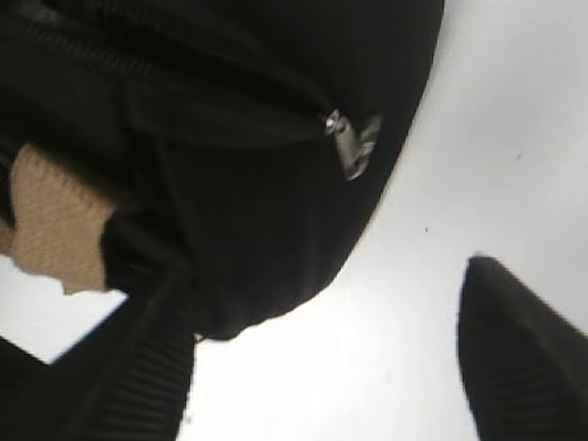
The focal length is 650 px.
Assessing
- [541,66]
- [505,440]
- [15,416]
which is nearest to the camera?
[15,416]

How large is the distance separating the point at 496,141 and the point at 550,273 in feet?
0.227

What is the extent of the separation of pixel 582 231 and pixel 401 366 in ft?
0.365

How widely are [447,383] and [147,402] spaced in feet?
0.842

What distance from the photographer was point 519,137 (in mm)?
304

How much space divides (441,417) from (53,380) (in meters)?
0.281

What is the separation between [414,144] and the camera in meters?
0.314

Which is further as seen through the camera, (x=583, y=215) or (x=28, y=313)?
(x=28, y=313)

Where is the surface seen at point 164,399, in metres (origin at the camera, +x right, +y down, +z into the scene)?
(-0.020, 0.028, 0.106)

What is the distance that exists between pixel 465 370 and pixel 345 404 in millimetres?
235

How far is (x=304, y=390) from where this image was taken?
345 mm

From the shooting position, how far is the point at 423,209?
31.8cm

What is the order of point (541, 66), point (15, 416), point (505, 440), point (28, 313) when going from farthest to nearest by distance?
point (28, 313)
point (541, 66)
point (505, 440)
point (15, 416)

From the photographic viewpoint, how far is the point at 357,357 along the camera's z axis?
0.336 meters

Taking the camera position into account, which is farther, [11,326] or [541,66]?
[11,326]

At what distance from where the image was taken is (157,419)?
4.07 inches

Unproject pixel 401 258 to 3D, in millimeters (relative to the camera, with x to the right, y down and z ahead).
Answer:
(54, 19, 324)

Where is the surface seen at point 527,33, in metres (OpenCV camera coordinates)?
(0.110, -0.088, 0.296)

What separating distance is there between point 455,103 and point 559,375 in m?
0.244

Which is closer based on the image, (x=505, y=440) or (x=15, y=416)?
(x=15, y=416)

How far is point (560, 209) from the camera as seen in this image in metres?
0.305

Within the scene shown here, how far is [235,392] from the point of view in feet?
1.158

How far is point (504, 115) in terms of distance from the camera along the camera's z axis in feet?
0.996
